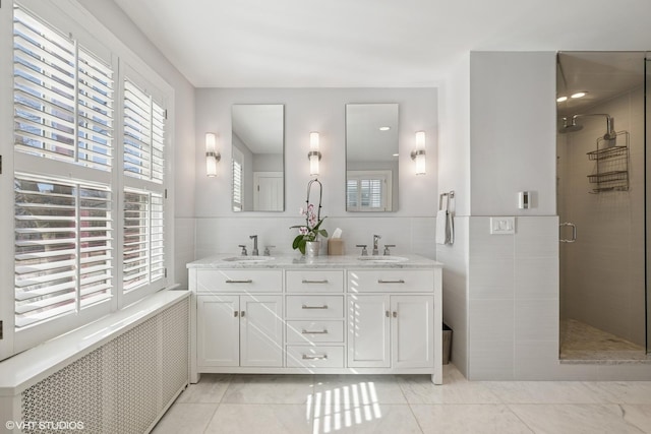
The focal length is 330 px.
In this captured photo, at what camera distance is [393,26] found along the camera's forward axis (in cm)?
216

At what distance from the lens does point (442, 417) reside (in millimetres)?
2035

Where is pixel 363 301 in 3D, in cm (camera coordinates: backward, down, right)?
(-241, 61, 28)

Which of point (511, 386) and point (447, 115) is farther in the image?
point (447, 115)

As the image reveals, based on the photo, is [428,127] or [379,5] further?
[428,127]

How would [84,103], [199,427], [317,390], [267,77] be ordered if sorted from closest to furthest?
[84,103]
[199,427]
[317,390]
[267,77]

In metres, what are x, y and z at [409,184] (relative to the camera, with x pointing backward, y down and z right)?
(-3.10, -0.30, 0.78)

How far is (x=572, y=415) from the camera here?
2051 mm

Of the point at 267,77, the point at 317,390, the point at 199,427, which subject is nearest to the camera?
the point at 199,427

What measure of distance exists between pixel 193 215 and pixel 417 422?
2.40 m

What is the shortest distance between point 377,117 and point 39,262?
103 inches

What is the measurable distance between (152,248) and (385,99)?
231cm

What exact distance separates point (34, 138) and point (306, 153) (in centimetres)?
204

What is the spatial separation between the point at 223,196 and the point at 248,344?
1361 mm

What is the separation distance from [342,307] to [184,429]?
119 centimetres

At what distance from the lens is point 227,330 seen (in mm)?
2418

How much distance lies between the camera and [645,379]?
244 cm

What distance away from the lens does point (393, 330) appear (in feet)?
7.89

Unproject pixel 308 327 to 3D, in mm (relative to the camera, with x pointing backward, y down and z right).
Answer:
(-2412, 800, -121)

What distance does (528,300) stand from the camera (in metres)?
2.46

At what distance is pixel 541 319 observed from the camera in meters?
2.46

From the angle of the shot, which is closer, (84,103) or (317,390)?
(84,103)

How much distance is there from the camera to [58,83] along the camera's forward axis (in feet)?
4.68
